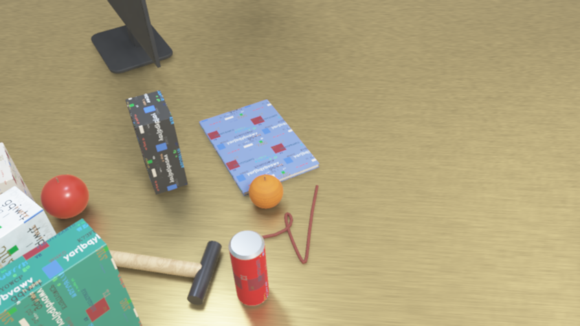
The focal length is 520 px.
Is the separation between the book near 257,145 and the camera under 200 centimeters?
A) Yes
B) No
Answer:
A)
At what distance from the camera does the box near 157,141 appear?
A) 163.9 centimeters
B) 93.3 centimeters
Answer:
B)
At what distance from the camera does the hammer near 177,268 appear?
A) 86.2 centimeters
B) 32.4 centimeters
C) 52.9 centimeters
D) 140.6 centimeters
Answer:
A)
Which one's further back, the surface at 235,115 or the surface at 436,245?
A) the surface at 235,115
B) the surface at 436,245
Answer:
A)
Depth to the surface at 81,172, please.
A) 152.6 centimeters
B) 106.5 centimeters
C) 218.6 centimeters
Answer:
B)
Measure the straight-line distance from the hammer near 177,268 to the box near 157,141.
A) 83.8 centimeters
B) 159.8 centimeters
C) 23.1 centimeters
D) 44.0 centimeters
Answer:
C)
